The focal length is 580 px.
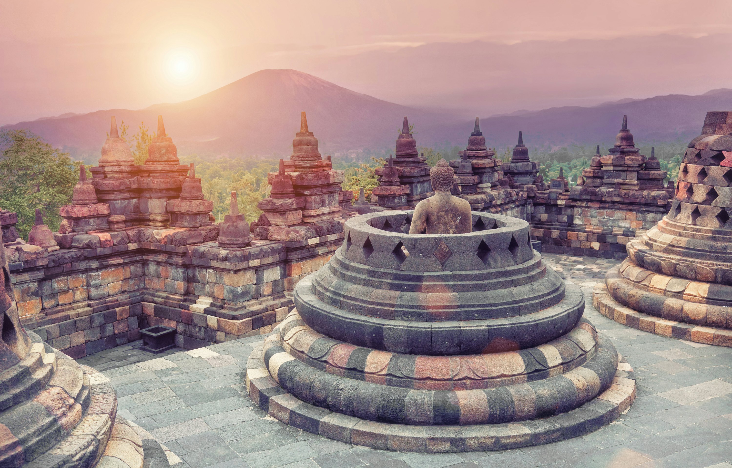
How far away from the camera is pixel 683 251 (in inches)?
334

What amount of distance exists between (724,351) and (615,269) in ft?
8.87

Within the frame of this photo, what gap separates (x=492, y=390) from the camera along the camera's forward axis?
5.25 metres

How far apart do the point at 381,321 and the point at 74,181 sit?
113 ft

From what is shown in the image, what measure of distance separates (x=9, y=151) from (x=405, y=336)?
36514 mm

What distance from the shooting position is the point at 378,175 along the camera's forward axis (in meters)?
13.9

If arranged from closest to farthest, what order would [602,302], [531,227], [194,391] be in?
[194,391]
[602,302]
[531,227]

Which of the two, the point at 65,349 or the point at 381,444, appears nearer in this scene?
the point at 381,444

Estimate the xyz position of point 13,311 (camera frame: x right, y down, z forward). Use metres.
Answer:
(-2.18, 0.48, 3.57)

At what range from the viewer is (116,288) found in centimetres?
1064

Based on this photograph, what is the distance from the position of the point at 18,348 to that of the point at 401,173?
10.6 meters

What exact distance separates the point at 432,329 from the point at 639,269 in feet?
16.8

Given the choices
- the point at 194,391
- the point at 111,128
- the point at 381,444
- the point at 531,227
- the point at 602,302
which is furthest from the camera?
the point at 531,227

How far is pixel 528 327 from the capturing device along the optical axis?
5.51m

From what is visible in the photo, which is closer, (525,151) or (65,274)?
(65,274)

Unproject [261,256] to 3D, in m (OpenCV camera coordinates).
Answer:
(-1.79, 0.38, 9.91)

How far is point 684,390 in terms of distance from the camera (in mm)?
6289

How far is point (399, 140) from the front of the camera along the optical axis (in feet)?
45.6

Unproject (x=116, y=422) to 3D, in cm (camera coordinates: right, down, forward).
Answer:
(-181, 137, 418)

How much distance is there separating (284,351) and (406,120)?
9.35m

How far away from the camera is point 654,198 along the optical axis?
15.3 metres

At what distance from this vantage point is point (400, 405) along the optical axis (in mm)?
5188

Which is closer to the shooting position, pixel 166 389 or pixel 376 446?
pixel 376 446
